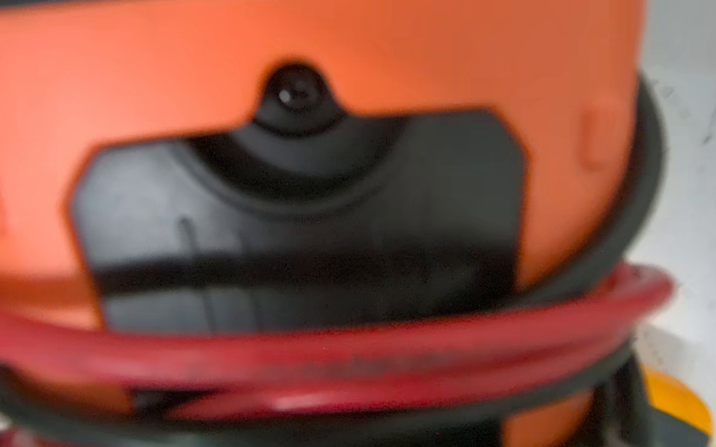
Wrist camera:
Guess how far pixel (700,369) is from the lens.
7.7 in
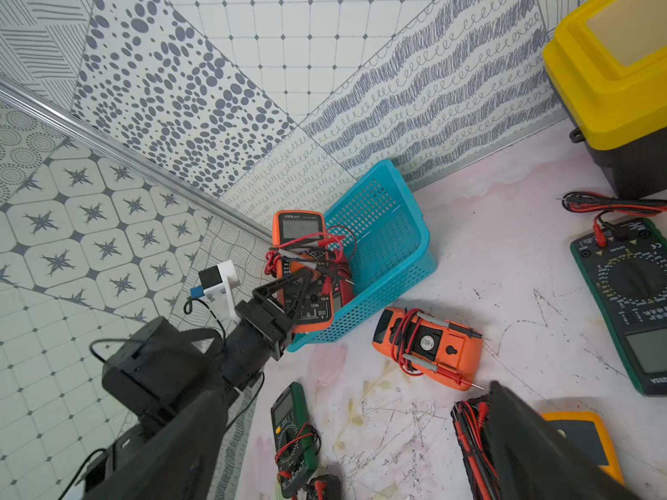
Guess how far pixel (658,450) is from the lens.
9.7 in
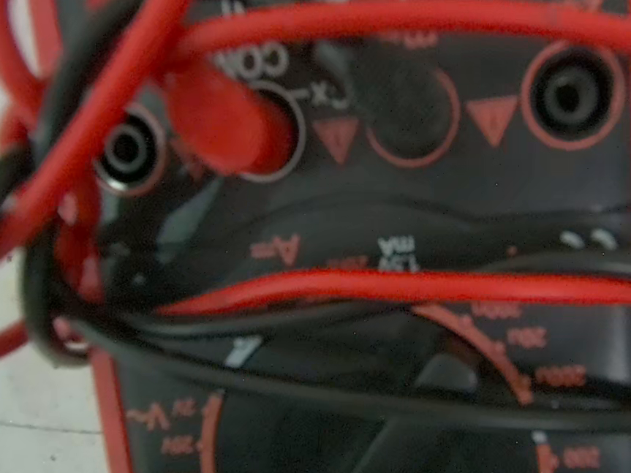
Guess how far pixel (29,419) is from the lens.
4.8 in
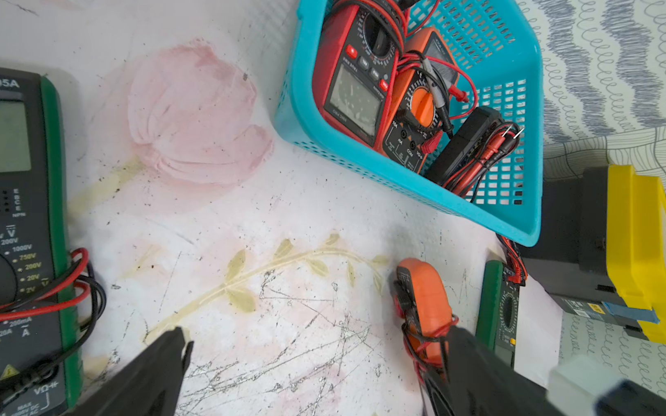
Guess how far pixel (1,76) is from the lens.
4.9 in
